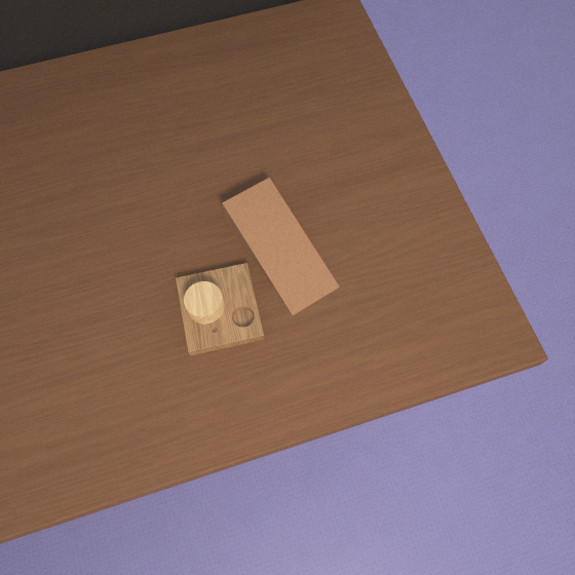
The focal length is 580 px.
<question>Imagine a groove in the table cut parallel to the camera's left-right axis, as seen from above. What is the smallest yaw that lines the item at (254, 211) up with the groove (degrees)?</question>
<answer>57°</answer>
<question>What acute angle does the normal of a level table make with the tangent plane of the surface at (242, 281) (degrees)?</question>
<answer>90°</answer>
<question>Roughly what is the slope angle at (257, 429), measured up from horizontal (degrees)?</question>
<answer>0°</answer>
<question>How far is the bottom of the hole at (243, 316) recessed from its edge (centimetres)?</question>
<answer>1 cm</answer>
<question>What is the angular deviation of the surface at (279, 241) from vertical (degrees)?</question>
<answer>76°</answer>
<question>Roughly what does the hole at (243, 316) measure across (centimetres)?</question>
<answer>3 cm</answer>
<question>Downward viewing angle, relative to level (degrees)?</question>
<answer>66°</answer>
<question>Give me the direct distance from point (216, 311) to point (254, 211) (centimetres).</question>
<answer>15 cm</answer>
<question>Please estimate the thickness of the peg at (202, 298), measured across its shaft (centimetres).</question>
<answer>5 cm</answer>
